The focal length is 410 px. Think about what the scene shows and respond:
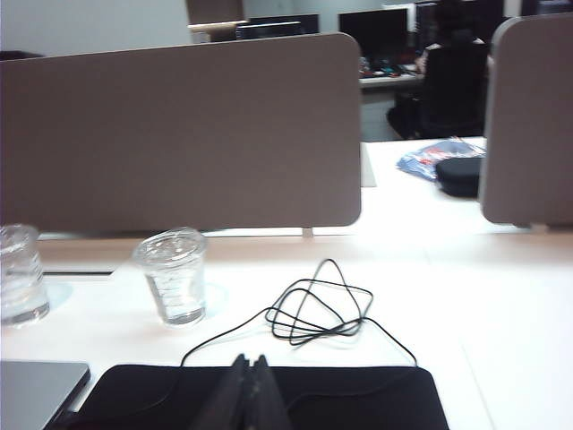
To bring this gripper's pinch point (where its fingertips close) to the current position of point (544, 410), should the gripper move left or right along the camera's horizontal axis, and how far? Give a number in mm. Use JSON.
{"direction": "right", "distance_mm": 248}

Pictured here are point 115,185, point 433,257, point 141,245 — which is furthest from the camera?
point 115,185

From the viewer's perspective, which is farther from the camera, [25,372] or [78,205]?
[78,205]

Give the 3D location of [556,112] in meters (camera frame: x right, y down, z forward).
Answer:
(0.406, -0.155, 0.626)

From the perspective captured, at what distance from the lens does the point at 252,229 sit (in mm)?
813

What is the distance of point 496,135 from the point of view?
652 mm

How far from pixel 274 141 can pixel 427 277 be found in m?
0.33

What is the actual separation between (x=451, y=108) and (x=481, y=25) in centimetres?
74.5

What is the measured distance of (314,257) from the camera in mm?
691

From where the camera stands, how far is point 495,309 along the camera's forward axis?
53.1cm

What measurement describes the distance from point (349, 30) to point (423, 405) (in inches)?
160.14

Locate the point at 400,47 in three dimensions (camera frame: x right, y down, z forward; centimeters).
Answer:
(105.5, -161.3, 395.9)

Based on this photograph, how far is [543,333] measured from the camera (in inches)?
18.96

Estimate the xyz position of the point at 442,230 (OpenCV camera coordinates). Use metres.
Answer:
(0.278, 0.031, 0.751)

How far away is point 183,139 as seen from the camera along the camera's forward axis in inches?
27.77

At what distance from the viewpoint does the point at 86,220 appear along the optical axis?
0.80 metres

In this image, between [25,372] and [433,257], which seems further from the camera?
[433,257]

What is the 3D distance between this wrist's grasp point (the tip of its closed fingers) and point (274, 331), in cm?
43.8

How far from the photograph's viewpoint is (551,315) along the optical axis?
1.673 ft

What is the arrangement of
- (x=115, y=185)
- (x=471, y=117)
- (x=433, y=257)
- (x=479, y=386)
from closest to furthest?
(x=479, y=386)
(x=433, y=257)
(x=115, y=185)
(x=471, y=117)

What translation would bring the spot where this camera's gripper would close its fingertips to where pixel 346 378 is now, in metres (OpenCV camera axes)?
(0.067, 0.138, 0.338)

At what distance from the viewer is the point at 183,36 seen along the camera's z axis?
5.347ft

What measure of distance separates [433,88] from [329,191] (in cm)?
228.7

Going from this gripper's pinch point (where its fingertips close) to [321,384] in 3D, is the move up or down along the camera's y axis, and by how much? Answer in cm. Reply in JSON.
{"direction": "down", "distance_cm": 14.2}

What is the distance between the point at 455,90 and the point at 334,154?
2334 mm

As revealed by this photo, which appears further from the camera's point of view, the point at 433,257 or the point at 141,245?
the point at 433,257

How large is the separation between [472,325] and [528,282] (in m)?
0.14
